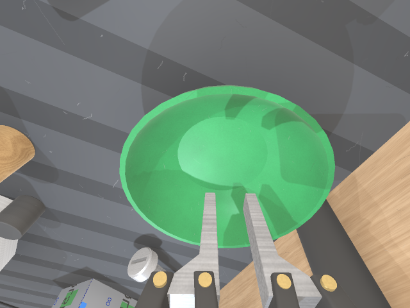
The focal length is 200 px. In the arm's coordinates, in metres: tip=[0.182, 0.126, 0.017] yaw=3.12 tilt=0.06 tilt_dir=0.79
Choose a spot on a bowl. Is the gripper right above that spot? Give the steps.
Bowl: at (226, 163)
Spot straight below the gripper: (226, 161)
Offset right in the image ~ 0.000 m
Offset up in the image ~ -0.002 m
Image right, in the arm's axes = (cos(yaw), sin(yaw)) = (cos(3.12), sin(3.12)) = (-1.000, 0.022)
Image up, in the arm's axes = (-sin(yaw), cos(yaw)) = (-0.022, -1.000)
Move = offset right * image right + offset up * image up = 0.000 * (-1.000, 0.022) + (-0.002) * (-0.022, -1.000) = (0.000, 0.002) m
Goal = tip + move = (0.182, 0.126) + (0.000, 0.002) = (0.182, 0.128) m
Distance to move = sqrt(0.000**2 + 0.002**2) = 0.002 m
Lined up (within 0.02 m)? 0.002 < 0.02, so yes
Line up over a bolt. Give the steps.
Bolt: at (143, 264)
Spot straight below the gripper: (226, 161)
Offset right in the image ~ -0.072 m
Offset up in the image ~ -0.119 m
Image right, in the arm's axes = (cos(yaw), sin(yaw)) = (cos(3.12), sin(3.12)) = (-1.000, 0.022)
Image up, in the arm's axes = (-sin(yaw), cos(yaw)) = (-0.022, -1.000)
Move = offset right * image right + offset up * image up = -0.072 * (-1.000, 0.022) + (-0.119) * (-0.022, -1.000) = (0.075, 0.117) m
Goal = tip + move = (0.182, 0.126) + (0.075, 0.117) = (0.257, 0.243) m
Distance to move = sqrt(0.075**2 + 0.117**2) = 0.139 m
Already lined up (within 0.02 m)? 0.139 >= 0.02, so no
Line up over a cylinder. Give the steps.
Cylinder: at (20, 216)
Spot straight below the gripper: (226, 161)
Offset right in the image ~ -0.167 m
Offset up in the image ~ -0.056 m
Image right, in the arm's axes = (cos(yaw), sin(yaw)) = (cos(3.12), sin(3.12)) = (-1.000, 0.022)
Image up, in the arm's axes = (-sin(yaw), cos(yaw)) = (-0.022, -1.000)
Move = offset right * image right + offset up * image up = -0.167 * (-1.000, 0.022) + (-0.056) * (-0.022, -1.000) = (0.168, 0.052) m
Goal = tip + move = (0.182, 0.126) + (0.168, 0.052) = (0.350, 0.178) m
Distance to move = sqrt(0.168**2 + 0.052**2) = 0.176 m
Already lined up (within 0.02 m)? 0.176 >= 0.02, so no
